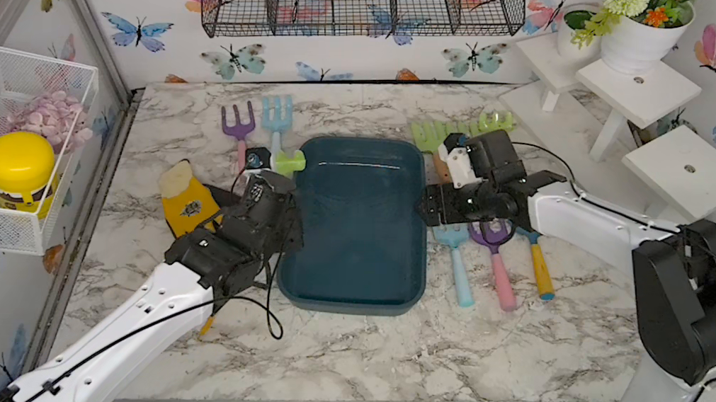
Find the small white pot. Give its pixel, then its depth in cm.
(576, 13), 106.3 cm
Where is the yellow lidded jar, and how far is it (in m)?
(20, 163), 0.643 m
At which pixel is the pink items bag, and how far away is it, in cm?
(59, 116), 70.4 cm
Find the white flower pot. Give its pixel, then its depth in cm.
(638, 47), 89.0 cm
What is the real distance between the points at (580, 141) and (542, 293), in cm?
37.2
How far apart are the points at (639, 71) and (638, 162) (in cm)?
16.3
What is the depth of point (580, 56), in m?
1.031
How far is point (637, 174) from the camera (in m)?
0.909
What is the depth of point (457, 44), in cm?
121.2
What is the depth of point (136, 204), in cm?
105.0
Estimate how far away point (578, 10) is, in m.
1.058
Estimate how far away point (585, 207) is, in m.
0.609
